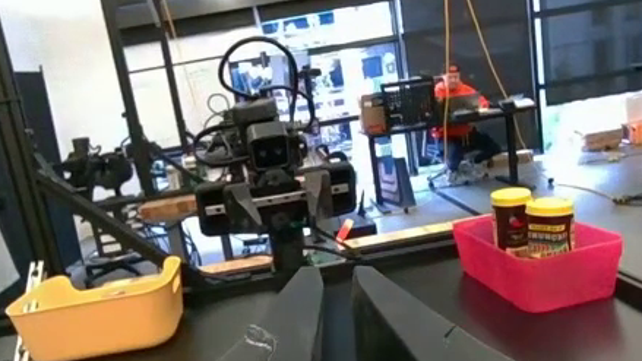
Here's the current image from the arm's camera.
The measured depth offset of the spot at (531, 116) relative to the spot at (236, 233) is 4.6 meters.
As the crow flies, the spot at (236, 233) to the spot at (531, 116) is 5.2 meters.
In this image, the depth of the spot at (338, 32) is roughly 4.8 meters.
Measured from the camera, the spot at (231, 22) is 4.7 meters away.
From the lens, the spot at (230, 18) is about 4.7 meters away.
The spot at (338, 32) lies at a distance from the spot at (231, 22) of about 1.0 meters.
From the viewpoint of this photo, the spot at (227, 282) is 0.7 meters away.
